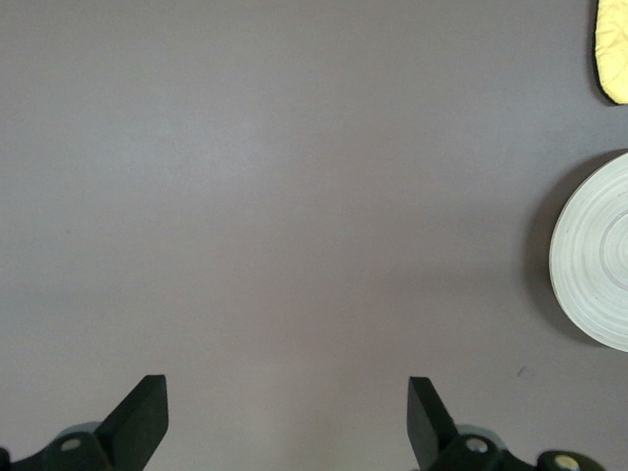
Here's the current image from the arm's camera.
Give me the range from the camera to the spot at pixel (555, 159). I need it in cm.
About 59.2 cm.

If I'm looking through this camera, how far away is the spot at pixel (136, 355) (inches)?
About 26.1 in.

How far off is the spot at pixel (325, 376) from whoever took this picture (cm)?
About 65.3 cm.

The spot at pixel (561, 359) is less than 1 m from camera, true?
Yep.

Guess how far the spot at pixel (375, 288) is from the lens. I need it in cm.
About 62.8 cm.

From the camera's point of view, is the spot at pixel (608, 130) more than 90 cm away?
Nope.

